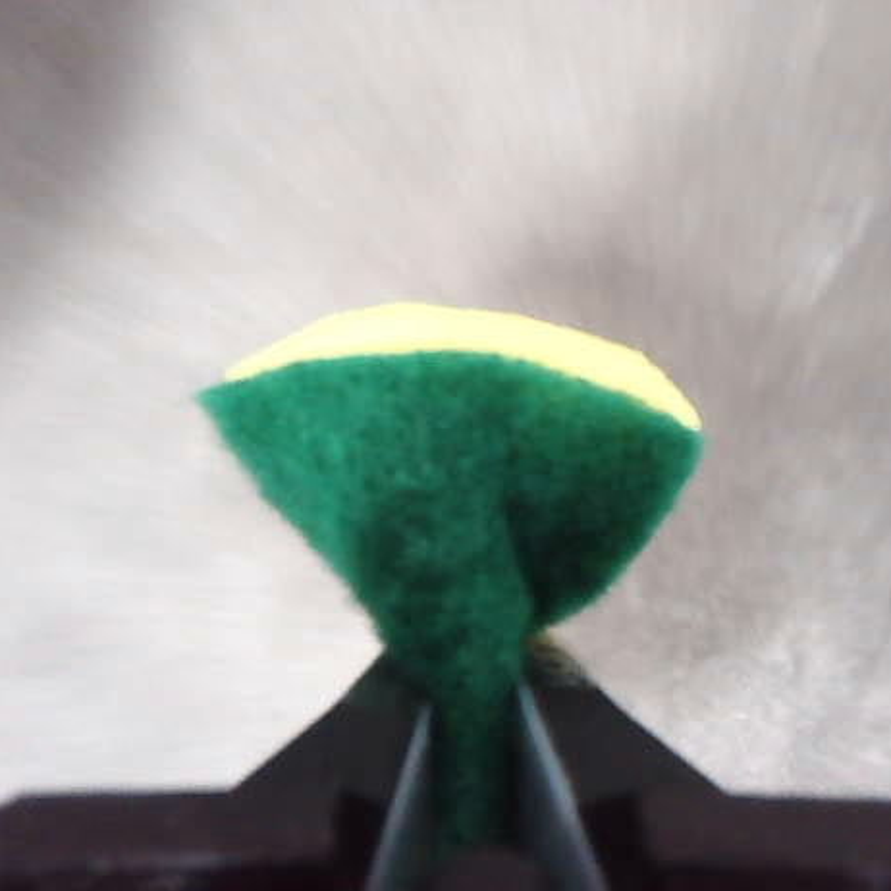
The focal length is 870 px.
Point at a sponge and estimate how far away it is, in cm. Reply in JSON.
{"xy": [477, 463], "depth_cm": 9.8}
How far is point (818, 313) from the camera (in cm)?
17.6
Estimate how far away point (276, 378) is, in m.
0.103
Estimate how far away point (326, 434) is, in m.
0.099
